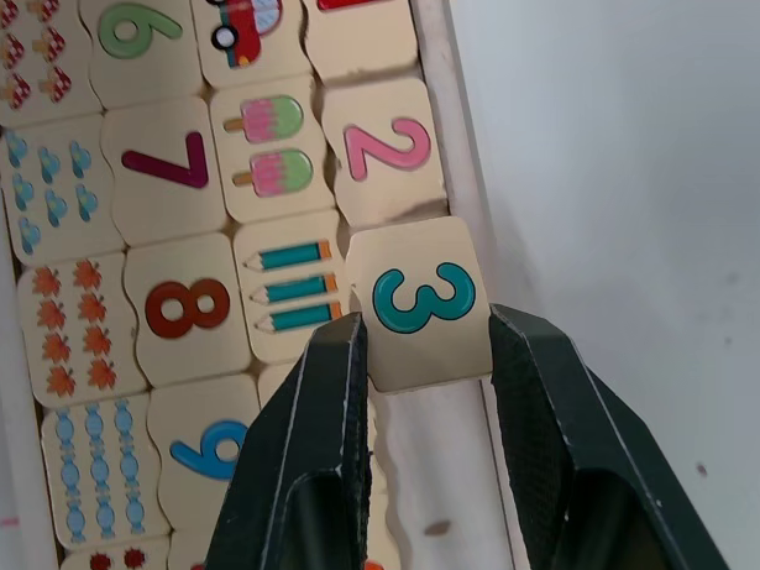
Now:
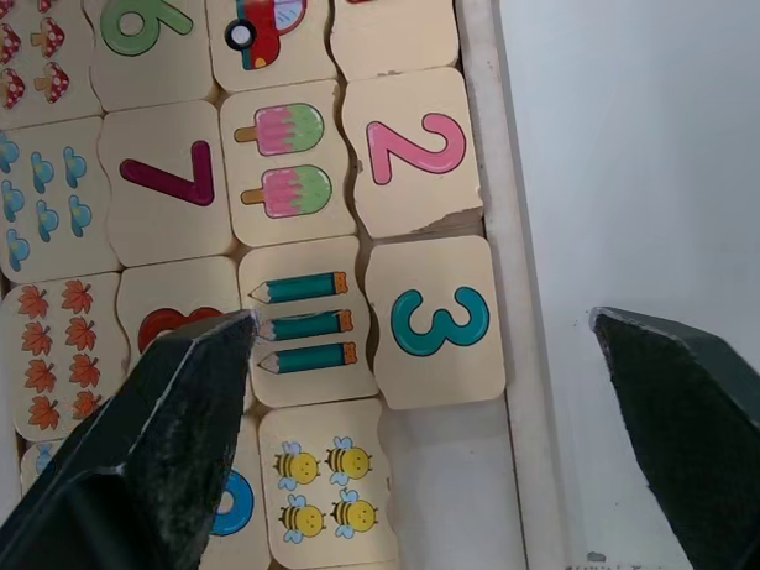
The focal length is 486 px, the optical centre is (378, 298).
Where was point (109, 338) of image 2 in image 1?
[118, 310]
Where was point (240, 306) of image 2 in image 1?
[236, 275]
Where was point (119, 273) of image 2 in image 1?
[124, 253]
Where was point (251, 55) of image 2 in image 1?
[235, 54]
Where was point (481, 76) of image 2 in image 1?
[437, 67]
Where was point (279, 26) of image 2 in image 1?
[259, 29]
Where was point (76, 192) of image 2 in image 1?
[82, 181]
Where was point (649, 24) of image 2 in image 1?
[577, 19]
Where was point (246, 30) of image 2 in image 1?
[229, 32]
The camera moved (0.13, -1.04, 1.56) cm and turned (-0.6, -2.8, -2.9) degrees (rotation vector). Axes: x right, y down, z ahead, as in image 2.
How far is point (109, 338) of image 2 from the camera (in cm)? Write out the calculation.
Same point in image 1: (118, 310)
Lens distortion: small
With the camera's turn undone = (118, 310) rotated by (0.6, 2.8, 2.9) degrees = (148, 292)
Parallax in y = 292 - 338 = -46 px
Pixels from centre = 292 - 298 = -6 px
Depth = (focal length × move down - pixels from centre × move ahead) / parallax = (486 × (-1.04) - (-6) × 1.56) / (-46) = (-505.44 - (-9.36)) / (-46) = -496.08 / (-46) = 10.8 cm
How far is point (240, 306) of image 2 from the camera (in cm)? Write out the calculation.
Same point in image 1: (236, 275)
Lens distortion: small
With the camera's turn undone = (236, 275) rotated by (0.6, 2.8, 2.9) degrees = (263, 264)
Parallax in y = 264 - 306 = -42 px
Pixels from centre = 264 - 298 = -34 px
Depth = (focal length × move down - pixels from centre × move ahead) / parallax = (486 × (-1.04) - (-34) × 1.56) / (-42) = (-505.44 - (-53.04)) / (-42) = -452.4 / (-42) = 10.8 cm
